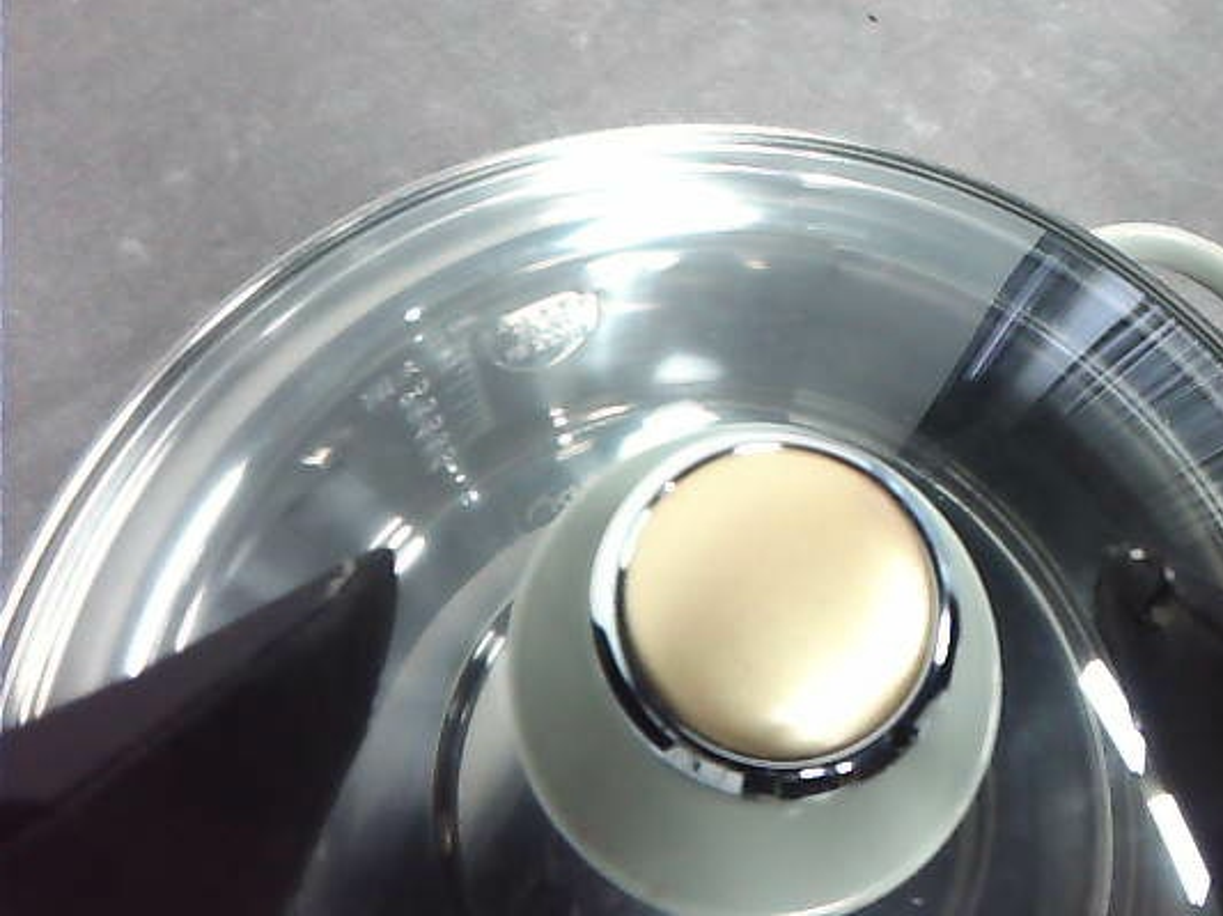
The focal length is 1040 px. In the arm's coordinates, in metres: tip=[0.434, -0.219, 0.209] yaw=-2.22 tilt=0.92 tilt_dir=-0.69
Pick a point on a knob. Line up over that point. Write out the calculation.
Knob: pixel (779, 673)
Where the gripper would land: (750, 579)
Offset right in the picture ≈ 0.004 m
Offset up in the picture ≈ -0.012 m
Picture right, in the arm's axes = (cos(yaw), sin(yaw)) = (cos(-2.22), sin(-2.22)) = (-0.605, -0.797)
Picture up, in the arm's axes = (-sin(yaw), cos(yaw)) = (0.797, -0.605)
Move = offset right * picture right + offset up * picture up = 0.004 * (-0.605, -0.797) + (-0.012) * (0.797, -0.605) = (-0.012, 0.004) m
Target = tip + move = (0.434, -0.219) + (-0.012, 0.004) = (0.422, -0.215) m
Distance to move = sqrt((-0.012)^2 + 0.004^2) = 0.013 m
Already lined up (within 0.02 m)? 0.013 < 0.02, so yes
